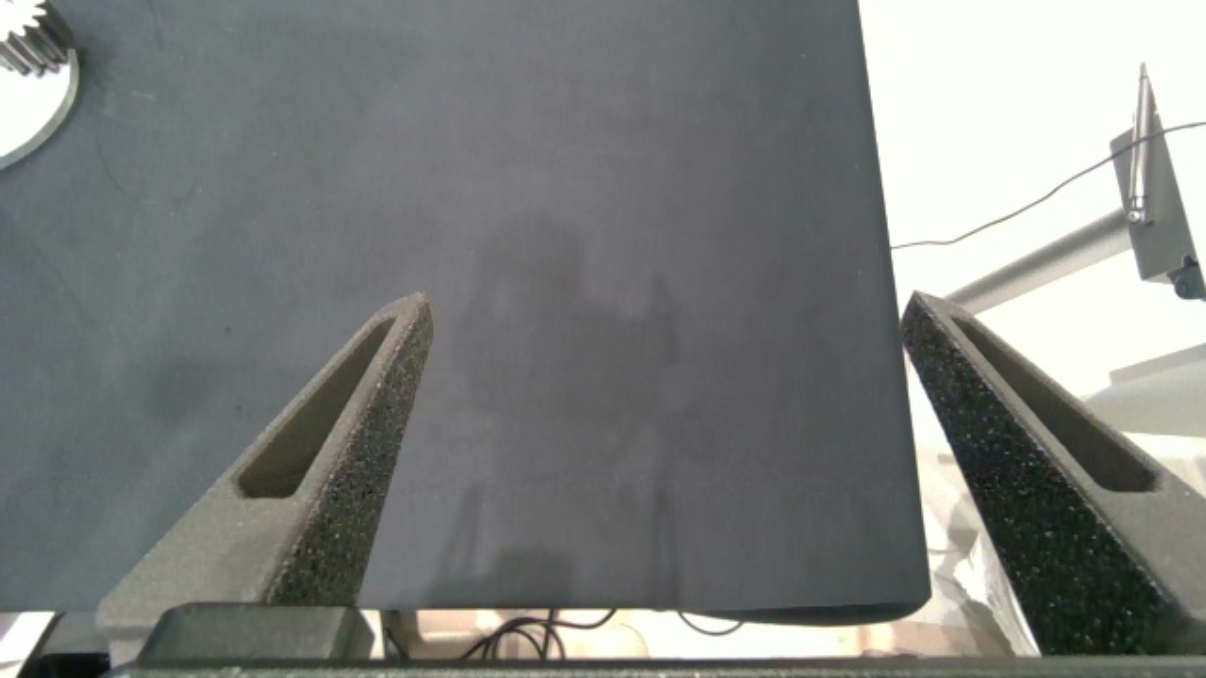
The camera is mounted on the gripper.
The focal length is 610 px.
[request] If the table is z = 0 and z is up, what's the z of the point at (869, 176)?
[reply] 0.0 cm.
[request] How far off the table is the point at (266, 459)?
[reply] 26.0 cm.
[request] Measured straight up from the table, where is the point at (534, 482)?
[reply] 0.0 cm.
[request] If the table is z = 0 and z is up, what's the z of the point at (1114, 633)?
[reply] 28.5 cm.
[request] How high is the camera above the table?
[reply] 35.1 cm.
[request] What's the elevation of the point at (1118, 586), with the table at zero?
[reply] 28.7 cm.
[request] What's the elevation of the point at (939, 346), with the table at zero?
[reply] 25.8 cm.
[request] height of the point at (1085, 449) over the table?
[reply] 27.7 cm.
